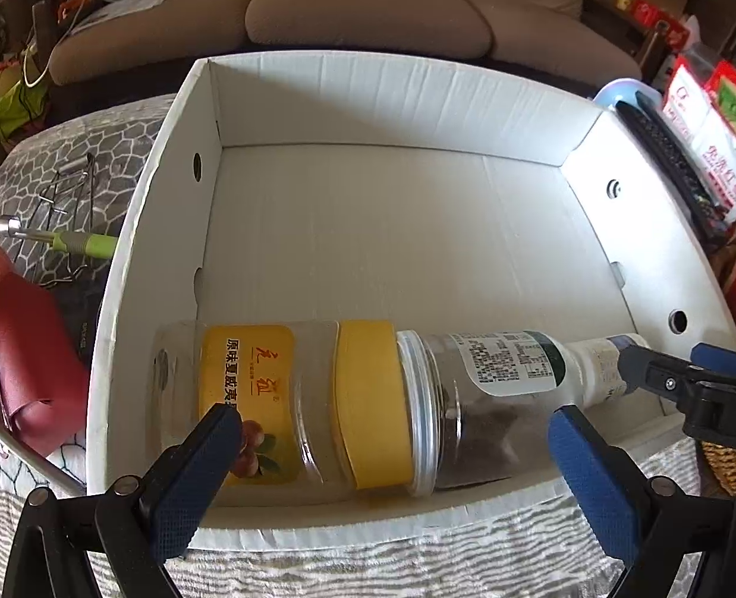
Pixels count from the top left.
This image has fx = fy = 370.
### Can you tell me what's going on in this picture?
A gripper is poised over an open box with a few containers lying in a row along its near side, on a patterned cloth in front of a brown sofa.

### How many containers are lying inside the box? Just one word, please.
Three

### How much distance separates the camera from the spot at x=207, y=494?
About 8.1 cm

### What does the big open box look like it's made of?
White cardboard

